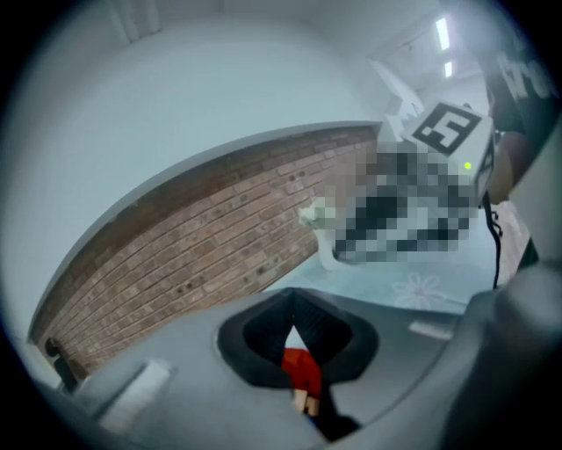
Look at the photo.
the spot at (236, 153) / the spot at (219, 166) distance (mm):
112
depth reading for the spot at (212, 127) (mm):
437
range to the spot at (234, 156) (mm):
602
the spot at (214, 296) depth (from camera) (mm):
571
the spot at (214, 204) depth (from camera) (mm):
578
